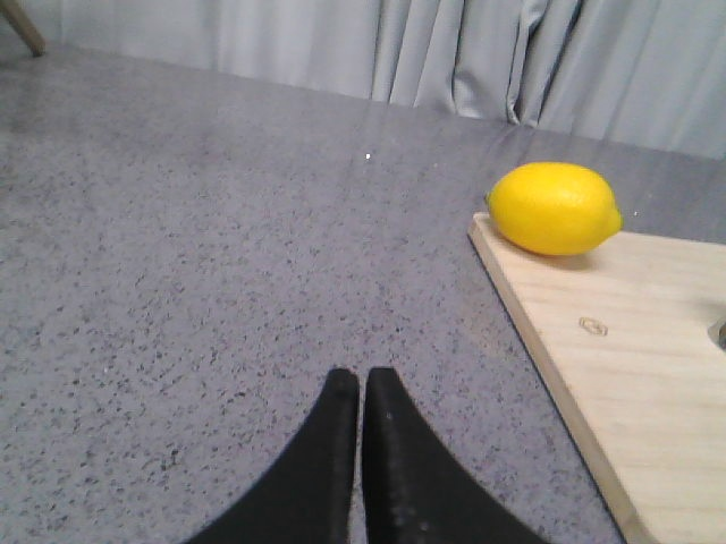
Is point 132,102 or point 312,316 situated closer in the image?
point 312,316

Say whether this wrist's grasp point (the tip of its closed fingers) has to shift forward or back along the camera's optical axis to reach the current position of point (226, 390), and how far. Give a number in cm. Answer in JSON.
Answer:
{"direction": "forward", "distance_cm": 14.8}

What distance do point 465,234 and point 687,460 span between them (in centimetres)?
23.3

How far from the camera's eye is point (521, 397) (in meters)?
0.300

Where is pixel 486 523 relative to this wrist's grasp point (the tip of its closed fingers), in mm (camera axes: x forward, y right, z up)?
(-51, 15, 1)

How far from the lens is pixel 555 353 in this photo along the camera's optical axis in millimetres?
309

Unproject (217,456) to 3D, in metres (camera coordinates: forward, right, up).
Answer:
(0.234, -0.061, -0.086)

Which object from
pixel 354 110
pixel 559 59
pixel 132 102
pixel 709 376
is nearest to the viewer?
pixel 709 376

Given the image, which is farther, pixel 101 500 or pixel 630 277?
pixel 630 277

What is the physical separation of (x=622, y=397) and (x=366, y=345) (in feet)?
0.440

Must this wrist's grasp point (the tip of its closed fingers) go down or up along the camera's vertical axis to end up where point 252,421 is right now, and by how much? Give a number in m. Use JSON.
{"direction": "down", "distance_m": 0.044}

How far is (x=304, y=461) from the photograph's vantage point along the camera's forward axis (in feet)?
0.257

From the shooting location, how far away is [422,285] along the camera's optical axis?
37.5cm

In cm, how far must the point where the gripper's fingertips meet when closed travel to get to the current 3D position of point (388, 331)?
21.0

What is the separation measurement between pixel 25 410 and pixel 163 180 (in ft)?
0.753

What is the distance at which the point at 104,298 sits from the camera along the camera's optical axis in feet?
0.994

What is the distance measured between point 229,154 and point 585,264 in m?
0.308

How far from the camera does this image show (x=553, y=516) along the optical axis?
0.240 m

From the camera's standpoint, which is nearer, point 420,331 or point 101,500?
point 101,500

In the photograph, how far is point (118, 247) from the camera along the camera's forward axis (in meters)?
0.346

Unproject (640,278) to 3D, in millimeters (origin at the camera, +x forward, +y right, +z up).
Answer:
(408, 200, -21)

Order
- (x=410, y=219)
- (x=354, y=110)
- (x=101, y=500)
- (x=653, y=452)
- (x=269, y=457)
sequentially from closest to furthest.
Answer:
(x=101, y=500), (x=269, y=457), (x=653, y=452), (x=410, y=219), (x=354, y=110)

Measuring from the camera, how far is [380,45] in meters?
0.712

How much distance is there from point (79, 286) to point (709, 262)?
45.9cm

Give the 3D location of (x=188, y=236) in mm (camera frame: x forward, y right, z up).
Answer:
(371, -116, 8)

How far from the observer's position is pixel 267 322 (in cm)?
31.1

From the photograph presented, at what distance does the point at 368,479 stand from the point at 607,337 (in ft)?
0.884
